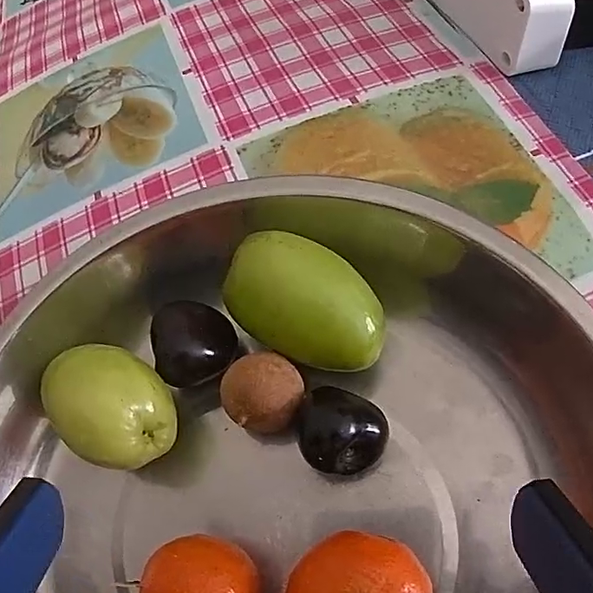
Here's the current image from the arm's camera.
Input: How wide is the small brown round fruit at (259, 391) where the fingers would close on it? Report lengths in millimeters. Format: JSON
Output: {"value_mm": 24}
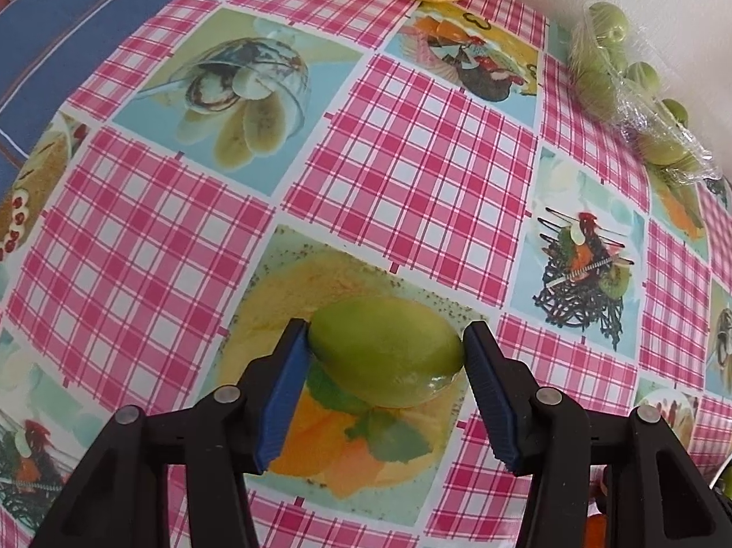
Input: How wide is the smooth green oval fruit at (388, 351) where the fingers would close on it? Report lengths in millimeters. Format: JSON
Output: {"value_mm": 49}
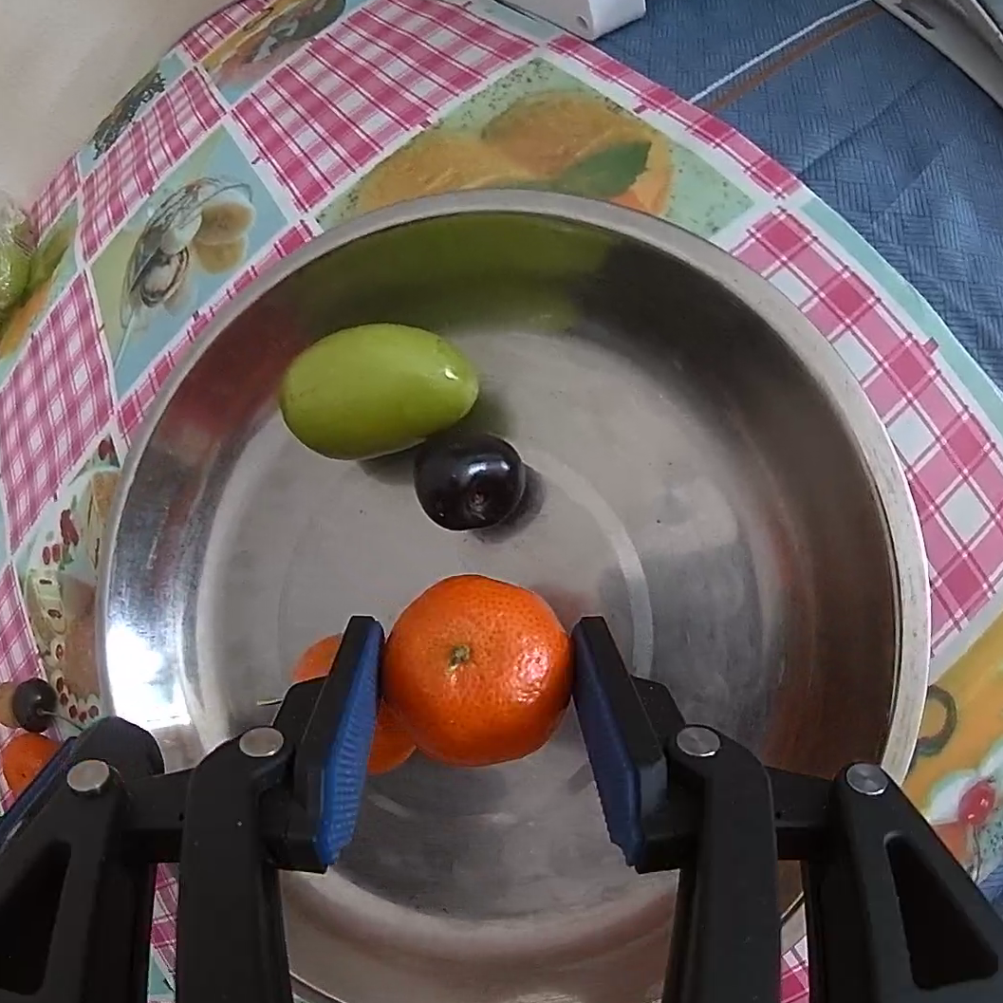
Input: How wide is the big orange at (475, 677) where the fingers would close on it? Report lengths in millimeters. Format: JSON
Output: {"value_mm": 37}
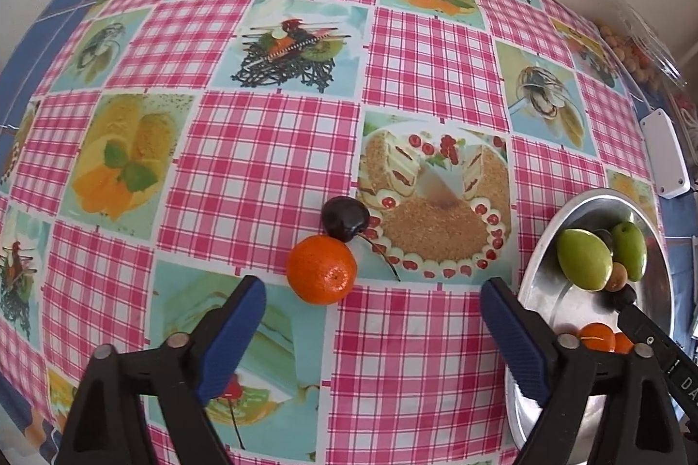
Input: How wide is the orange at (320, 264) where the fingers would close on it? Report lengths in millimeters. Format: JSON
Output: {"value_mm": 35}
